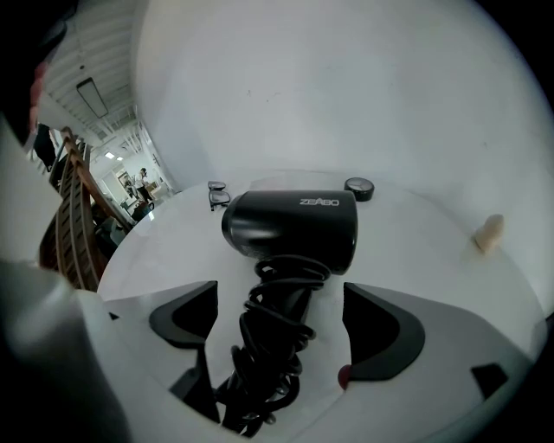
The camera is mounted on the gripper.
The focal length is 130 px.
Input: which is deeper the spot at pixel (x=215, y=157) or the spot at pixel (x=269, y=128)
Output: The spot at pixel (x=215, y=157) is the farther one.
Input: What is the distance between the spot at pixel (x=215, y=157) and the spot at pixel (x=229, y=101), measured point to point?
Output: I get 302 mm.
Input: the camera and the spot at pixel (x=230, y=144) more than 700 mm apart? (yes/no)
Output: No.
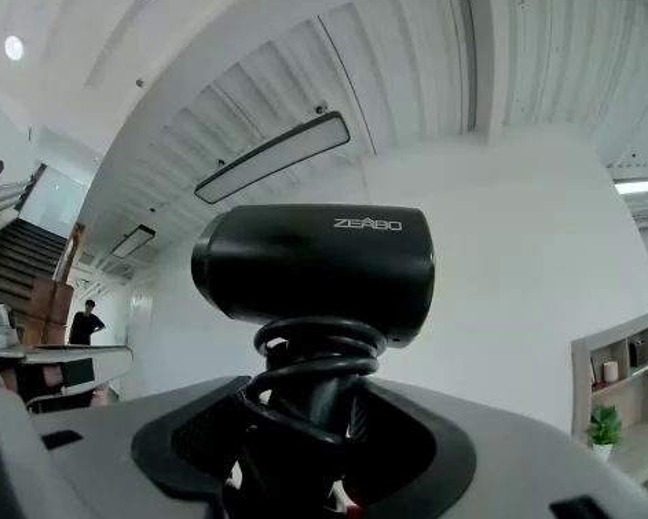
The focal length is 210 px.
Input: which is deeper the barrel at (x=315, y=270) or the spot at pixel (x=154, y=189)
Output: The spot at pixel (x=154, y=189) is the farther one.
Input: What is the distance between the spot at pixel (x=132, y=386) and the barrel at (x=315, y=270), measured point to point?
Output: I get 3744 mm.
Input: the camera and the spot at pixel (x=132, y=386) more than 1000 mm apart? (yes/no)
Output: Yes.
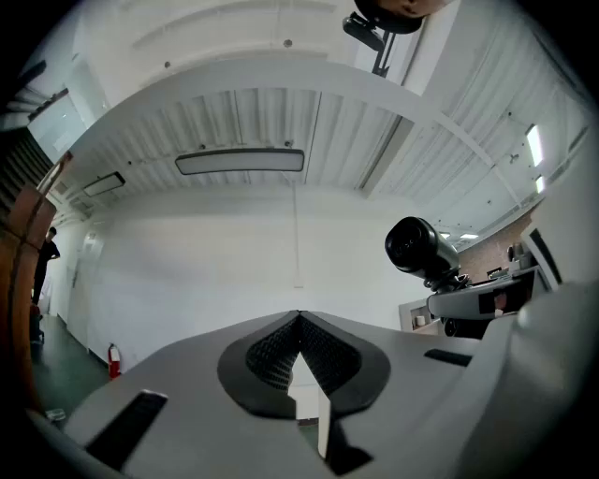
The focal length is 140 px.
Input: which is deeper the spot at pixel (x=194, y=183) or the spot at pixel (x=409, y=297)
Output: The spot at pixel (x=194, y=183) is the farther one.
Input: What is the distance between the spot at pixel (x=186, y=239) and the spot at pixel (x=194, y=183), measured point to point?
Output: I get 832 mm.
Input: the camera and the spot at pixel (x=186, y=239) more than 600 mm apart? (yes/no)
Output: Yes.
